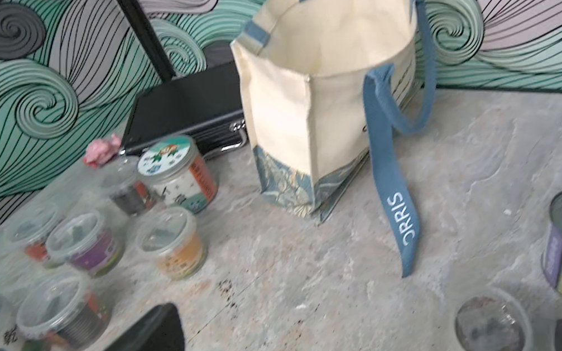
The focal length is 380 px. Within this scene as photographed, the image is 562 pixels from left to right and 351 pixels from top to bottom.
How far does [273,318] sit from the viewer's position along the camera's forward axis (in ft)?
1.519

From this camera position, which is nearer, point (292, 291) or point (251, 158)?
point (292, 291)

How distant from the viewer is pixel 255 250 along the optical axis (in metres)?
0.532

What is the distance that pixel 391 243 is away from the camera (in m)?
0.470

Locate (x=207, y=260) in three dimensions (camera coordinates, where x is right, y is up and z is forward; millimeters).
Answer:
(-87, -99, 549)

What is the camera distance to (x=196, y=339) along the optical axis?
1.577 ft

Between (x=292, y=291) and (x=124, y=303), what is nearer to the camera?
(x=292, y=291)

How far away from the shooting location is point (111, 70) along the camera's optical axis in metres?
0.956

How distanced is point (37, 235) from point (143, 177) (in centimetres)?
16.3

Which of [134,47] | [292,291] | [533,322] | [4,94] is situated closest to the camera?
[533,322]

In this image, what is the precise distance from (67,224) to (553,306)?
2.037ft

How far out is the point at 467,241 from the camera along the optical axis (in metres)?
0.436

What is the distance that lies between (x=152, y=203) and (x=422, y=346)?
0.443 metres

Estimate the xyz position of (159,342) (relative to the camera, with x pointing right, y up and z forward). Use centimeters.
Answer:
(-2.5, -3.3, 9.8)

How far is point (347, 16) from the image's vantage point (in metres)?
0.614

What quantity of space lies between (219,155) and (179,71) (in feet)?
1.342

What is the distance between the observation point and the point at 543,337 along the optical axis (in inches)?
13.59

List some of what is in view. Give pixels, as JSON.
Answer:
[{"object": "small clear jar", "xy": [493, 337]}]
